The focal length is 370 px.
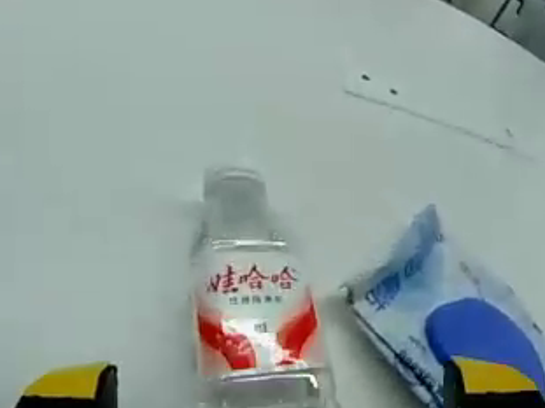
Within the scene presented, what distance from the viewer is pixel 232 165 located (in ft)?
0.819

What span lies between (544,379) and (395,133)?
0.809 ft

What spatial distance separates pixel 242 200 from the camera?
0.564 ft

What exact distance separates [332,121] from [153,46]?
0.178 m

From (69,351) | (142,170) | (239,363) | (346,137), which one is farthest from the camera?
(346,137)

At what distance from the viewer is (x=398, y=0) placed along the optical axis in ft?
2.061

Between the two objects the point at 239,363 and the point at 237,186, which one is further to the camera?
the point at 237,186

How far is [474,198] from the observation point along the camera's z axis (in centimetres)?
30.9

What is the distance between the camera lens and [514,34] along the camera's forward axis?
1.321 metres

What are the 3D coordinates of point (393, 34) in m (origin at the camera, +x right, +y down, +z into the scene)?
(0.179, -0.254, 0.492)

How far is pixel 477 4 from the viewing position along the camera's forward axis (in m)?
2.477

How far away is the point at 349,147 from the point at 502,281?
16.2 centimetres

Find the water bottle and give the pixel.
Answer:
(256,347)

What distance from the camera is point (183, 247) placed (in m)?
0.204

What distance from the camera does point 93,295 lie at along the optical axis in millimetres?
172

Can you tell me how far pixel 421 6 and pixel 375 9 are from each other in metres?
0.216

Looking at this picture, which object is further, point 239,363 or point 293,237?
point 293,237

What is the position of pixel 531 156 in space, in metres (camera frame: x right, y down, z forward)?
(0.353, -0.065, 0.413)
